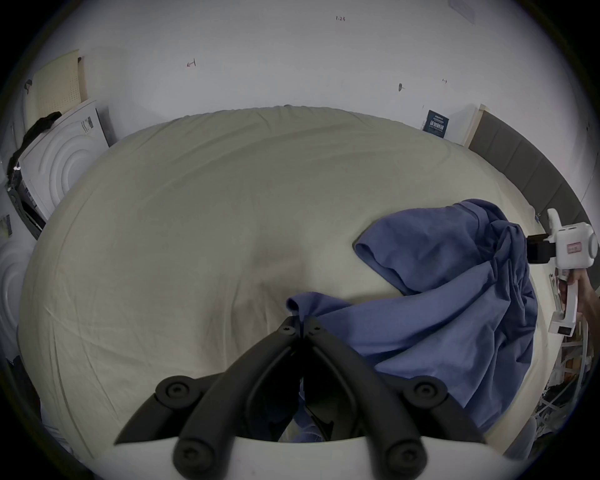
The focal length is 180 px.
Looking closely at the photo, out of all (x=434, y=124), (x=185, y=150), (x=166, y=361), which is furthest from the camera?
(x=434, y=124)

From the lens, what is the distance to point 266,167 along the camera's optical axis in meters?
0.24

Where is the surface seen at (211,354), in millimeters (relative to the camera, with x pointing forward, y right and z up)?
(107, -68, -87)

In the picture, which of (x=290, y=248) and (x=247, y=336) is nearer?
(x=247, y=336)

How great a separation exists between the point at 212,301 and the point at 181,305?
0.098 feet

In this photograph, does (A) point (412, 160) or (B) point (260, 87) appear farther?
(B) point (260, 87)

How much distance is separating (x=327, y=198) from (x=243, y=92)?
30.67 inches

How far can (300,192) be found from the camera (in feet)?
0.69

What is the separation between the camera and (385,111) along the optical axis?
675 mm

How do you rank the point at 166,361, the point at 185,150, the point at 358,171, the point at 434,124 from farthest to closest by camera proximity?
1. the point at 434,124
2. the point at 185,150
3. the point at 358,171
4. the point at 166,361

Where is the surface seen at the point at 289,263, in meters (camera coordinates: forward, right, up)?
(0.154, -0.009, -0.020)

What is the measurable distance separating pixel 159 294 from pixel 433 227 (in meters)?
0.33

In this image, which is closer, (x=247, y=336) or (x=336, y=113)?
(x=247, y=336)

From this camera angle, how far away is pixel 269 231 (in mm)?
173

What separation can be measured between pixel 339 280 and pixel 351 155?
0.23 meters

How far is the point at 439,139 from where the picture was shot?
1.846 ft

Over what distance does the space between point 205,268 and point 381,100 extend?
0.99 m

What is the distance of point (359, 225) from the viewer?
18.4cm

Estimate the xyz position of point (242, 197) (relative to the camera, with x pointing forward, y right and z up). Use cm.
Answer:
(20.2, -6.9, 5.2)

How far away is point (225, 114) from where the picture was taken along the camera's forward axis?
489 millimetres

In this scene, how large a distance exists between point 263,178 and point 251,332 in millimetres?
188

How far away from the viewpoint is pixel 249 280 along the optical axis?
0.14m

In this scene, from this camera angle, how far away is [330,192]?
0.21 metres
